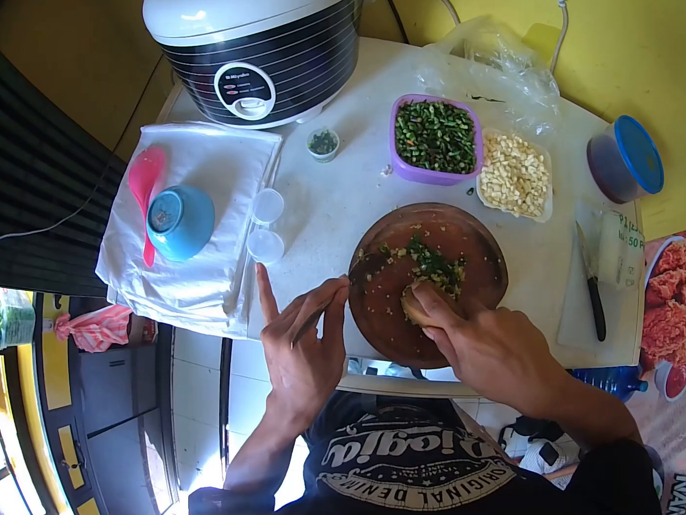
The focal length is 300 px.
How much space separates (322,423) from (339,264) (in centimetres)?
24.9

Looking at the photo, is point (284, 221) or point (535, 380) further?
point (284, 221)

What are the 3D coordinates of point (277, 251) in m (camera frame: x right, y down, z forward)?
(-0.080, -0.008, 0.363)

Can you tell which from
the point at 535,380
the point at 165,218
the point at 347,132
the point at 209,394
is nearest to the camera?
the point at 535,380

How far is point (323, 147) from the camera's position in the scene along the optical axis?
364 millimetres

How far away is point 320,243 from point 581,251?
15.38 inches

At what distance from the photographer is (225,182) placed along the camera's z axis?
0.381m

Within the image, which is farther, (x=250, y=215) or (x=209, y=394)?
(x=209, y=394)

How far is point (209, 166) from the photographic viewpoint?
0.386 metres

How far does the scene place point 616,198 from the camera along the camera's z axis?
0.379 meters

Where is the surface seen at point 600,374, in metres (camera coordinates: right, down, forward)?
(1.190, 0.557, 0.958)

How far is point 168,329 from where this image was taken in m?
1.171

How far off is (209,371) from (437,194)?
1268mm

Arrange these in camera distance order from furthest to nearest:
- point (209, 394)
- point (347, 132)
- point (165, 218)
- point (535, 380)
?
point (209, 394) > point (347, 132) > point (165, 218) > point (535, 380)

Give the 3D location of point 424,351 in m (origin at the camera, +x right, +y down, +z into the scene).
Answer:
(0.094, 0.111, 0.335)

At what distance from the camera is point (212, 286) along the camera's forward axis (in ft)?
1.167

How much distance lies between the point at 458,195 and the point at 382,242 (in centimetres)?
13.0

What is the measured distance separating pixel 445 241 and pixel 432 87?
22.2 cm

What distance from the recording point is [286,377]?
240 millimetres

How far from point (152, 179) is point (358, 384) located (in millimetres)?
404

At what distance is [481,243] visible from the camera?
349 mm

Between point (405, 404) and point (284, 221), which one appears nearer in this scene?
point (284, 221)

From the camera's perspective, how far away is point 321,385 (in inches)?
9.63
